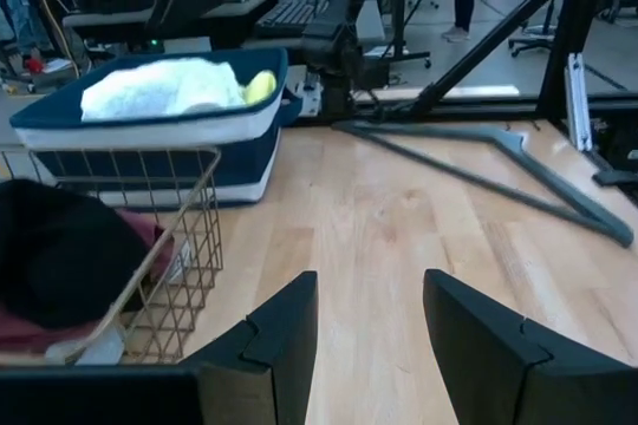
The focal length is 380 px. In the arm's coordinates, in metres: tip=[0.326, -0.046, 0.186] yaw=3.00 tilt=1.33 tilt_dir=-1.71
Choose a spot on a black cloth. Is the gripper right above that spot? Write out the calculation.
Black cloth: at (50, 253)
Going straight down, the gripper lands: below the picture
Gap right in the picture: about -0.217 m
Gap up in the picture: about 0.131 m
Picture right, in the arm's axes = (cos(yaw), sin(yaw)) = (cos(3.00), sin(3.00)) = (-0.990, 0.141)
Picture up, in the arm's axes = (-sin(yaw), cos(yaw)) = (-0.141, -0.990)
Move = gap right * picture right + gap up * picture up = -0.217 * (-0.990, 0.141) + 0.131 * (-0.141, -0.990) = (0.196, -0.160) m
Goal = tip + move = (0.326, -0.046) + (0.196, -0.160) = (0.522, -0.206) m
Length of the move = sqrt(0.196^2 + (-0.160)^2) = 0.253 m
Lined up (within 0.02 m)? 0.253 >= 0.02, so no
